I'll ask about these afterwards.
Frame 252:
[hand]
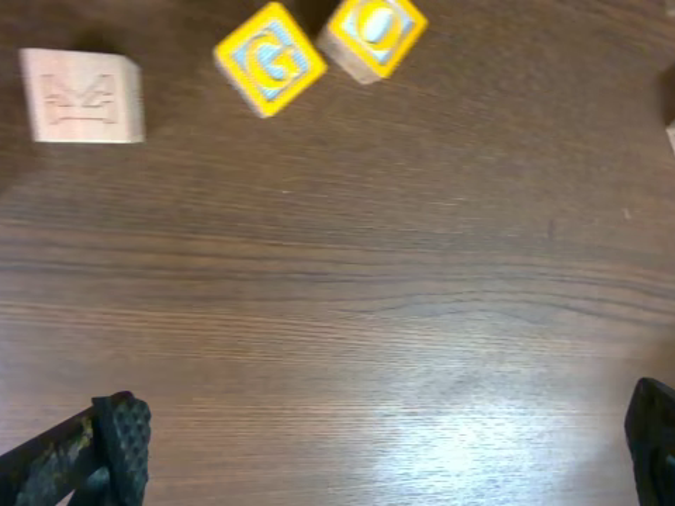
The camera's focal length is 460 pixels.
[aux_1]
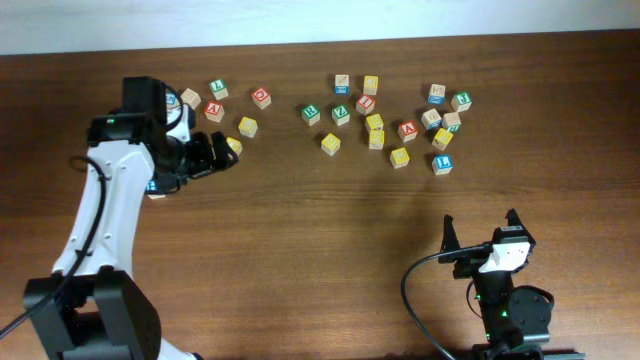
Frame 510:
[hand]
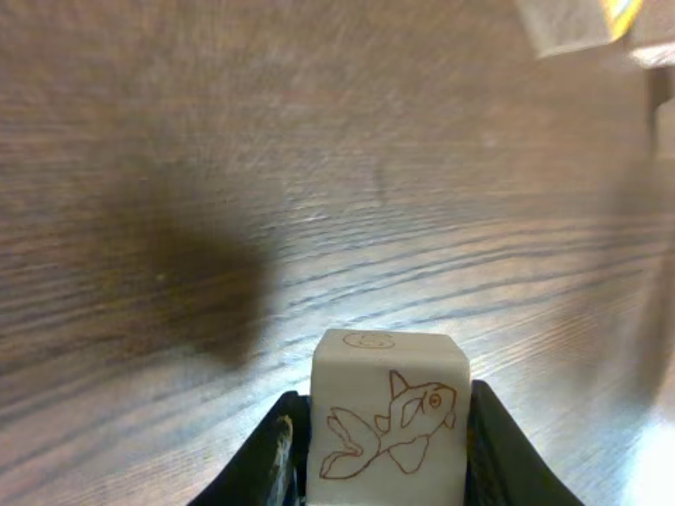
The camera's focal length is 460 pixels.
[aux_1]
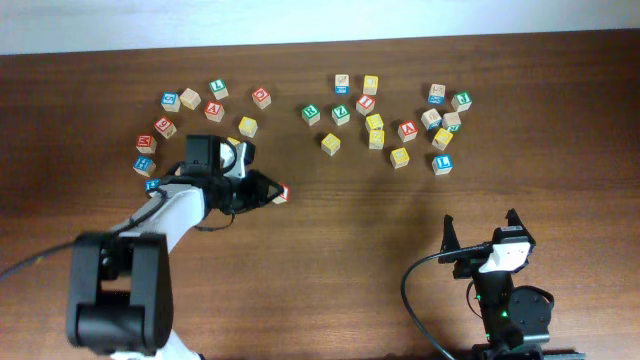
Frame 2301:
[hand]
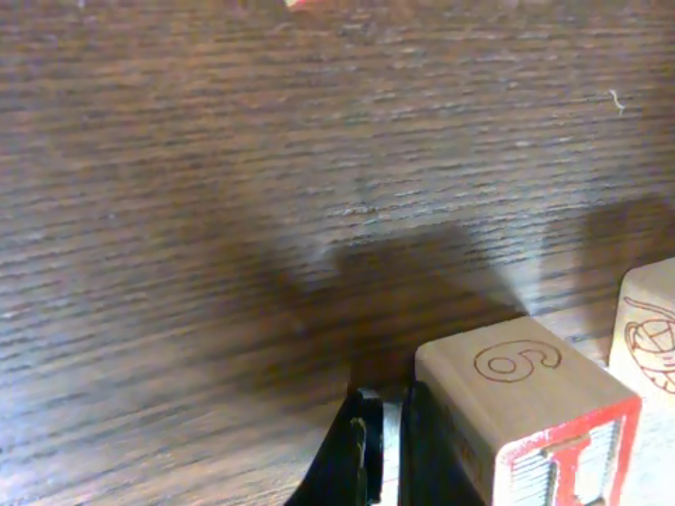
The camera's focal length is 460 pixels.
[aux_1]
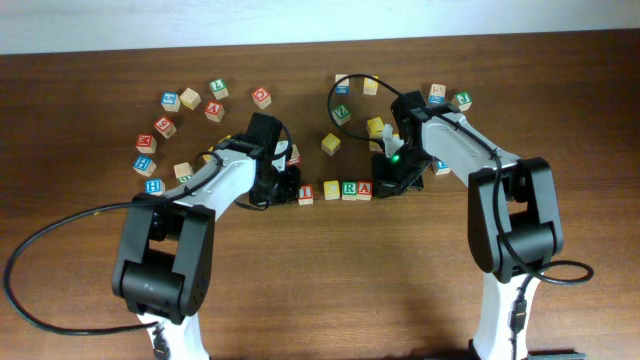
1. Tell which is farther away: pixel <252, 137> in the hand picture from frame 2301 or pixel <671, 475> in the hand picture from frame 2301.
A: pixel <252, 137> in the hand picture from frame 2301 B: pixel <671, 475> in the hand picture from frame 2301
B: pixel <671, 475> in the hand picture from frame 2301
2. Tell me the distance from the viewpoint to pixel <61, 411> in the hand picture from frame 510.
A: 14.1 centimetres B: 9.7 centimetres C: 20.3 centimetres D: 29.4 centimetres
B: 9.7 centimetres
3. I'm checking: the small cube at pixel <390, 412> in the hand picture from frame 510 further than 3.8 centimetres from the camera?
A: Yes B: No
A: Yes
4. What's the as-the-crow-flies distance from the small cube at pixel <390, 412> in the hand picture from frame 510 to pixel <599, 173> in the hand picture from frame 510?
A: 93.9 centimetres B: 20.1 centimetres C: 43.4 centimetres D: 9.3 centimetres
B: 20.1 centimetres
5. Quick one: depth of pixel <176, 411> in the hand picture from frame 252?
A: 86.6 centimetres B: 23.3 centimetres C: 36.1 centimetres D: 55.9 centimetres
B: 23.3 centimetres
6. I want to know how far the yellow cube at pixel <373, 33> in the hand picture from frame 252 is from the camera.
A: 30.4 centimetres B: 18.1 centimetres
B: 18.1 centimetres
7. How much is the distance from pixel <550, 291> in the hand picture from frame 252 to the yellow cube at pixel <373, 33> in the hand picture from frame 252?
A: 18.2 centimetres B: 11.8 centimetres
A: 18.2 centimetres
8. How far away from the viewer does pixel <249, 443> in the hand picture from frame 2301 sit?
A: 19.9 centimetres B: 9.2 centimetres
B: 9.2 centimetres
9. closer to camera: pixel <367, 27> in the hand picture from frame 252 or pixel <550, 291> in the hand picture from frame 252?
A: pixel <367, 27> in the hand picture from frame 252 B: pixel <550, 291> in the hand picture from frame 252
A: pixel <367, 27> in the hand picture from frame 252
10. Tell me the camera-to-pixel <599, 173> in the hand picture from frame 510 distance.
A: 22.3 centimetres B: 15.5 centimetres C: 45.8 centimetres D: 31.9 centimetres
A: 22.3 centimetres
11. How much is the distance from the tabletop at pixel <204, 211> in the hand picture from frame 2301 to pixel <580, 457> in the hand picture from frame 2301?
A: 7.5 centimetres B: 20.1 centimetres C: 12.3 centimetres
A: 7.5 centimetres
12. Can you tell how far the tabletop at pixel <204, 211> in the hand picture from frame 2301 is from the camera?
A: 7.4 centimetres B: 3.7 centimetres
A: 7.4 centimetres
